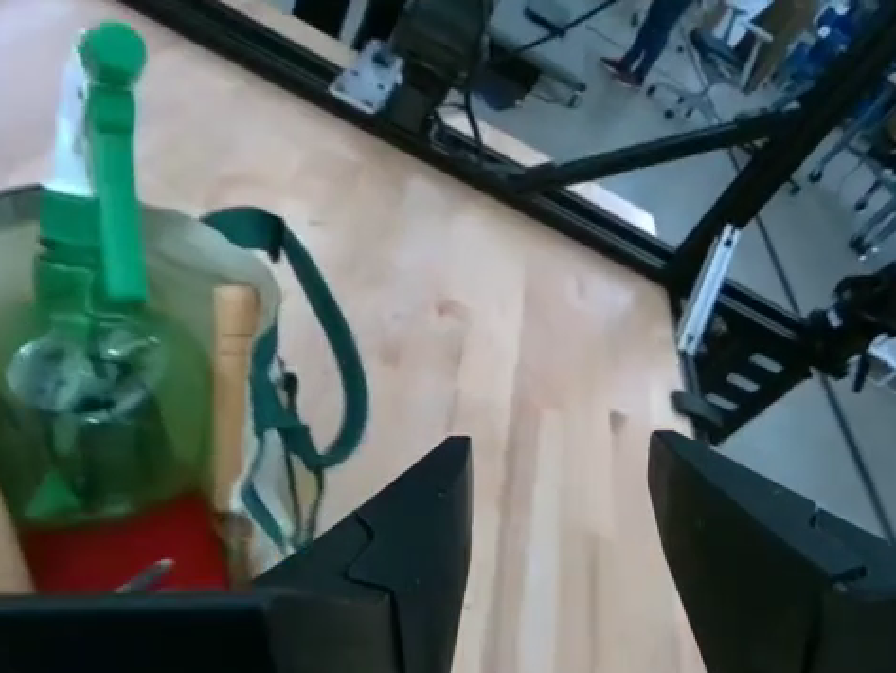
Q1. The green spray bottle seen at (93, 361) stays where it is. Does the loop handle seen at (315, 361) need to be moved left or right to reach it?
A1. Left

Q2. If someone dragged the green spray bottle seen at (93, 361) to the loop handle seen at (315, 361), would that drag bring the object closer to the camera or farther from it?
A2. Farther

